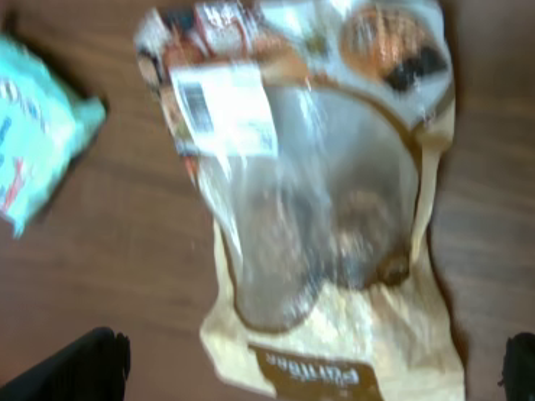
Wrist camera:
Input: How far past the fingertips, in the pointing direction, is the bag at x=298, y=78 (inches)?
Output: Still 4.3 inches.
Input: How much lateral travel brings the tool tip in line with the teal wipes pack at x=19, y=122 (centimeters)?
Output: Roughly 17.0 centimeters left for the teal wipes pack at x=19, y=122.
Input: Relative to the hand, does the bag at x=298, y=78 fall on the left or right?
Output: The answer is left.
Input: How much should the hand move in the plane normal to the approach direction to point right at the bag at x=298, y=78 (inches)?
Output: Aligning the claw with the bag at x=298, y=78 in the tool frame takes 0.4 inches left and 1.3 inches up.
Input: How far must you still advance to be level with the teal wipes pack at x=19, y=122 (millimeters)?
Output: 174 millimeters forward.
